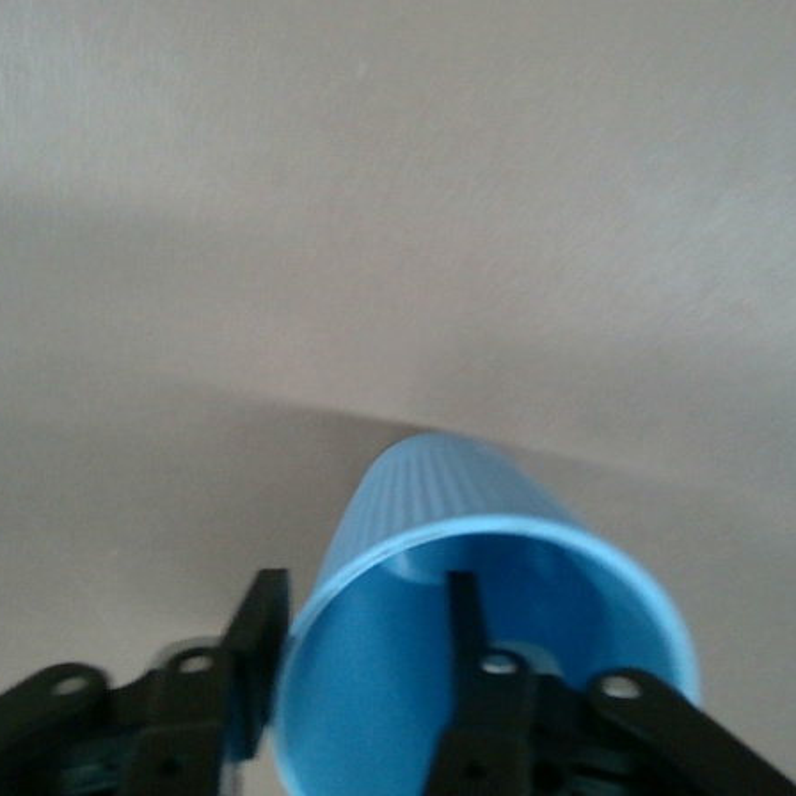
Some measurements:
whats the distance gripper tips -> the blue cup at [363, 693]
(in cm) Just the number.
1.3
